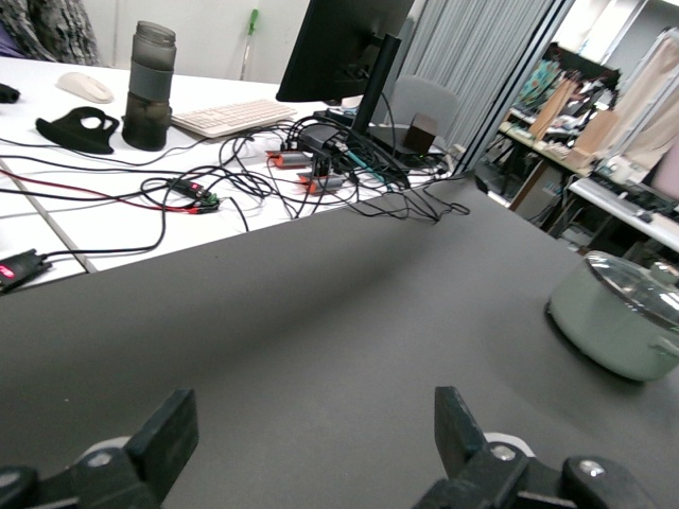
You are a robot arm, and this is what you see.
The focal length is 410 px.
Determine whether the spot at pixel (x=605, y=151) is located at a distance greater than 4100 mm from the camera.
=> No
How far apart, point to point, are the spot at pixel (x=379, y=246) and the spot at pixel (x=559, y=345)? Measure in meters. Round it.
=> 0.39 m
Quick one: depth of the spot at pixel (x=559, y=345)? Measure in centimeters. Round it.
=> 77 cm
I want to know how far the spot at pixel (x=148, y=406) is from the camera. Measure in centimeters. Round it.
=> 40 cm
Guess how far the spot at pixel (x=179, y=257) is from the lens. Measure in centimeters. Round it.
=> 58 cm
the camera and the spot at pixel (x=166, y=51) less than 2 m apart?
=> Yes
